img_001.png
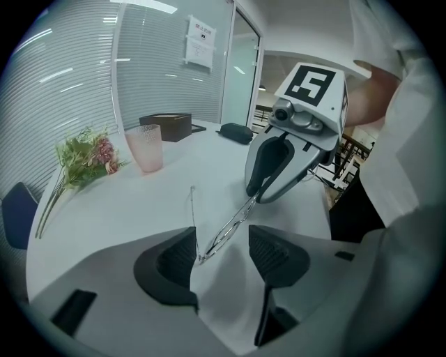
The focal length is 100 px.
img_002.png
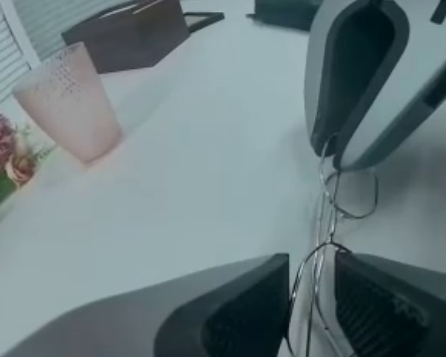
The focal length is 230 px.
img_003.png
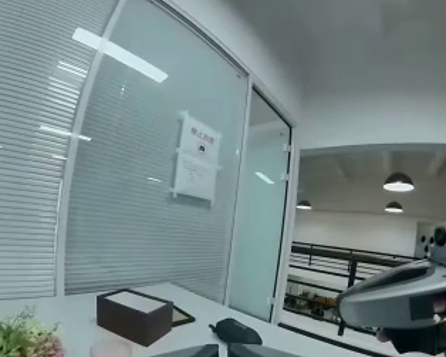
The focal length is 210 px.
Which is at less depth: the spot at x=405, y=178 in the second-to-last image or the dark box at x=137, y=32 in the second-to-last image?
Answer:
the spot at x=405, y=178 in the second-to-last image
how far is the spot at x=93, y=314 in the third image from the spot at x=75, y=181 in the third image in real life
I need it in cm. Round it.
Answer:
54 centimetres
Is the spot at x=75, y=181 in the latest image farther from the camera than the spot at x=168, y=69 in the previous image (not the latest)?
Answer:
yes
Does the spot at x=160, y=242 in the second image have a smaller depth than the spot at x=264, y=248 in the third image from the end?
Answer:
no
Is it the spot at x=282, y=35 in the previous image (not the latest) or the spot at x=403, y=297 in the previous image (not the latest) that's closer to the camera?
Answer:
the spot at x=403, y=297 in the previous image (not the latest)
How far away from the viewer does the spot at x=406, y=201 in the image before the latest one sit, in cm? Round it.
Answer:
12 centimetres
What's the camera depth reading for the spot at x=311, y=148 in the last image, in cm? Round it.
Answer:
269 centimetres
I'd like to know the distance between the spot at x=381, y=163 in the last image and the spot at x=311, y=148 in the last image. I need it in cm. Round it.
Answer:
153 centimetres
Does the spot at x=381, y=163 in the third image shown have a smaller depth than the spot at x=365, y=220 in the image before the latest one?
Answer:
no
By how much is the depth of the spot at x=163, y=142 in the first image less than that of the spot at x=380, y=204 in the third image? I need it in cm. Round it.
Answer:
286 centimetres
